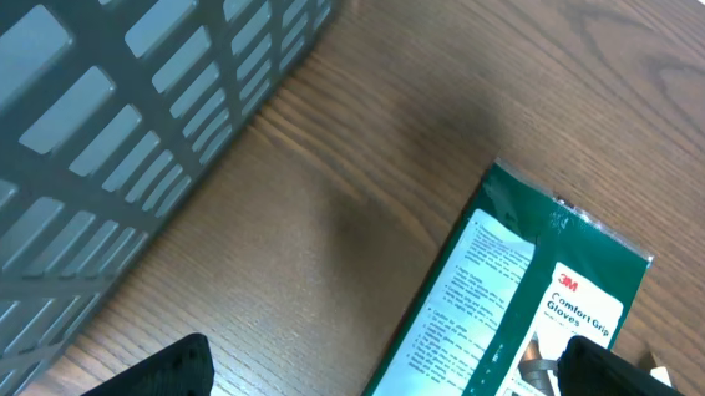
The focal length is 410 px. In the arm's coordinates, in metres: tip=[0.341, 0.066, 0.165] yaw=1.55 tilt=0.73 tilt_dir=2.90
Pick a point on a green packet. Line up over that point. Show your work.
Green packet: at (534, 277)
Where the gripper would land: (328, 331)
Offset right in the image ≈ 0.140 m
Offset up in the image ≈ 0.037 m
Image right, in the arm's axes = (cos(yaw), sin(yaw)) = (cos(1.55), sin(1.55)) = (0.021, 1.000)
Image up, in the arm's axes = (-sin(yaw), cos(yaw)) = (-1.000, 0.021)
Move = offset right · image right + offset up · image up = 0.140 · (0.021, 1.000) + 0.037 · (-1.000, 0.021) = (-0.034, 0.141) m
Goal = tip + move = (0.341, 0.066) + (-0.034, 0.141) = (0.307, 0.207) m
Length of the move = √((-0.034)² + 0.141²) = 0.145 m
Lined up already (within 0.02 m)? 0.145 ≥ 0.02, so no
